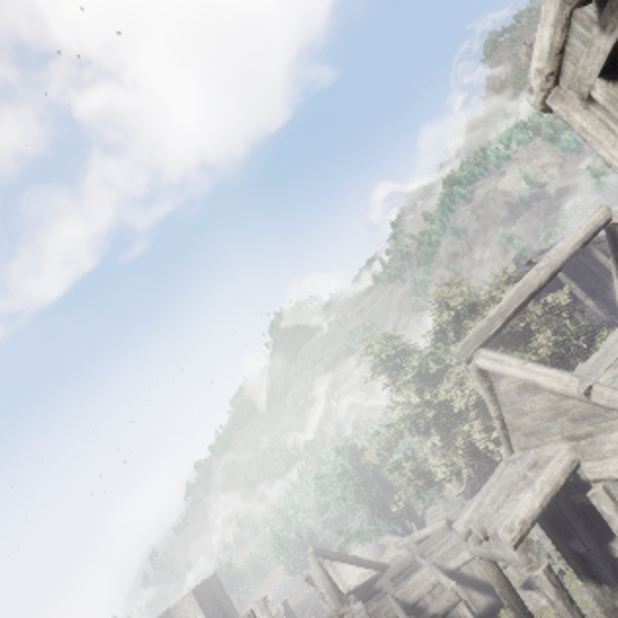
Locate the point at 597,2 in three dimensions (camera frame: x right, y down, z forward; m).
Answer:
(2.68, -2.92, 5.84)

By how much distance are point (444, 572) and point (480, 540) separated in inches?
620

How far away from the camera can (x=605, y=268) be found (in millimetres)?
36663

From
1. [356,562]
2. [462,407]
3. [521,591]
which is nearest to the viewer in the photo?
[462,407]

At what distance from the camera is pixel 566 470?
1446 cm

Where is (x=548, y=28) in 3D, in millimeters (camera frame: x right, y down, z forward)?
(2444, -2958, 6418)

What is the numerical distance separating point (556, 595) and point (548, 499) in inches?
66.1

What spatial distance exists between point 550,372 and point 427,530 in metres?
27.7

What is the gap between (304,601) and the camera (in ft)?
272

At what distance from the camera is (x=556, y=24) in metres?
6.29

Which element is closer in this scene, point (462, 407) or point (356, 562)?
point (462, 407)

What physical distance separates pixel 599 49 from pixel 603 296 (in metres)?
32.8

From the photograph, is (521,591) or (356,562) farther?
(356,562)

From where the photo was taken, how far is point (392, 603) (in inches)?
1201

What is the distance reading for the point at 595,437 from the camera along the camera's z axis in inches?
523

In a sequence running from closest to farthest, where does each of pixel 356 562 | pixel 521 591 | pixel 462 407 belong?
1. pixel 462 407
2. pixel 521 591
3. pixel 356 562

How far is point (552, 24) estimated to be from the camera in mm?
6331

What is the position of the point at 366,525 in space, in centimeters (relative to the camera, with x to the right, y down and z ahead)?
(360, 1464, 4874)

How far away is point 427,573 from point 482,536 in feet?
53.4

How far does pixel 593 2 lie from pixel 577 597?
24750mm

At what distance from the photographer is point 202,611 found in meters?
62.8

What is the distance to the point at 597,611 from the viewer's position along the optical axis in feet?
79.1
